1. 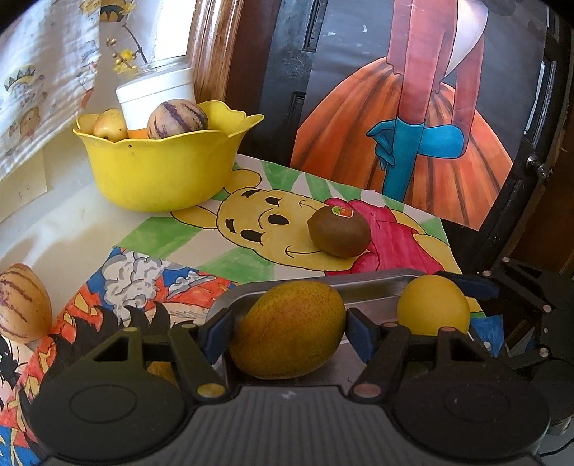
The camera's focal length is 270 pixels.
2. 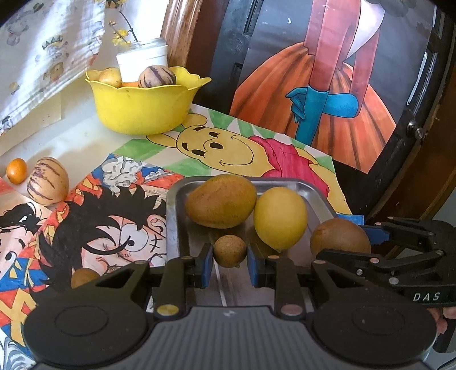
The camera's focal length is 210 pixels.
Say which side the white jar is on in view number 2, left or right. left
